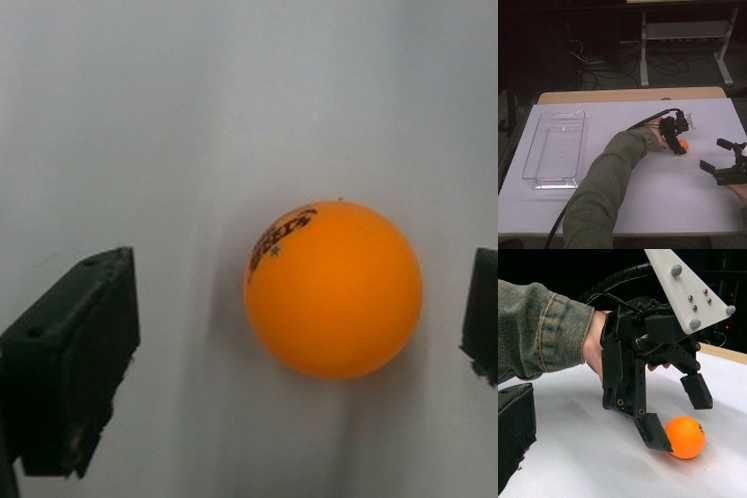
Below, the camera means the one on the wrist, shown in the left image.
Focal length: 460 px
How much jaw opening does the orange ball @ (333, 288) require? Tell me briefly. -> The orange ball @ (333, 288) has a width of 3.8 cm.
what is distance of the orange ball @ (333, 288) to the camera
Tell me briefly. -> From the lens, the orange ball @ (333, 288) is about 8.9 cm away.
